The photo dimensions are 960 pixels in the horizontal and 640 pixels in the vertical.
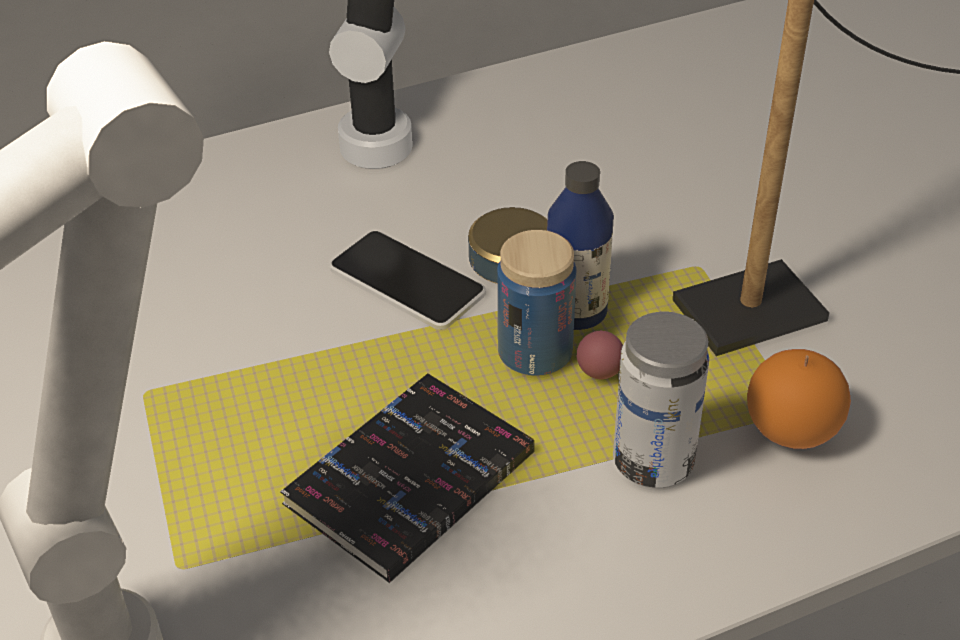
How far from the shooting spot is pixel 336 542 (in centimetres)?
107.3

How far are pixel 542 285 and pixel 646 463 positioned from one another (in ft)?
0.561

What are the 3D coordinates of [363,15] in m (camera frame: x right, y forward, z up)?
(-0.114, 1.323, 0.297)

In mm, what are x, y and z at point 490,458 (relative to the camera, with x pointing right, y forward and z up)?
(9, 1116, -114)

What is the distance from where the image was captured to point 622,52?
62.88 inches

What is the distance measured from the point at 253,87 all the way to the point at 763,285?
2.112m

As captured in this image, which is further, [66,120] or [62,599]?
[62,599]

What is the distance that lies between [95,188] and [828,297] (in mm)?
778

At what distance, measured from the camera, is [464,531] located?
1.081 metres

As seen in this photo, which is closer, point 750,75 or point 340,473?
point 340,473

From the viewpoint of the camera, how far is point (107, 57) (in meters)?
0.728

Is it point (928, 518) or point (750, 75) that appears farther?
point (750, 75)

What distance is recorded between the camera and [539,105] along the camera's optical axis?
1.519m

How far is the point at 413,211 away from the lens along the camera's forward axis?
138.2 cm

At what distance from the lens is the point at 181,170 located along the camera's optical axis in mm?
732

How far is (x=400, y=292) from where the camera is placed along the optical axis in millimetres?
1278

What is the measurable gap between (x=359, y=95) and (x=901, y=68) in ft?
2.091
